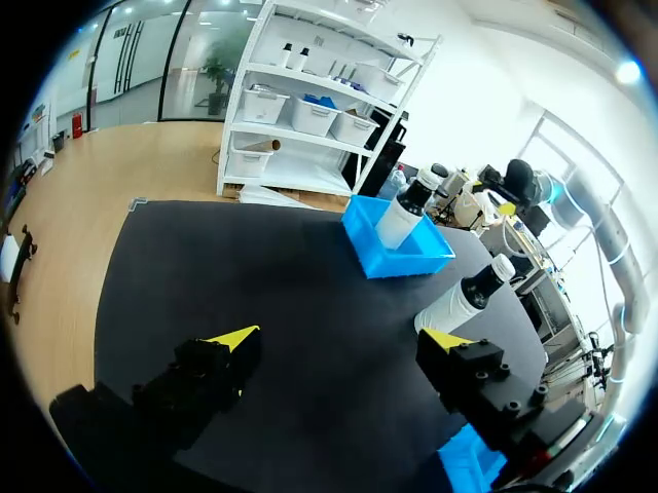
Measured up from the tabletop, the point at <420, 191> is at 16.8 centimetres.
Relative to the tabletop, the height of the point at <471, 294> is 12.8 centimetres.
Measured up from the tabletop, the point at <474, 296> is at 12.9 centimetres.
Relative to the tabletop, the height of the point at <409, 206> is 13.7 centimetres.
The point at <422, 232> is 3.9 centimetres above the tabletop.
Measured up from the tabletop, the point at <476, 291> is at 13.5 centimetres.
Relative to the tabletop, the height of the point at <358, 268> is 0.0 centimetres.
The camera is 27.4 centimetres above the tabletop.
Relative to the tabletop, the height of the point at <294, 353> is 0.0 centimetres.
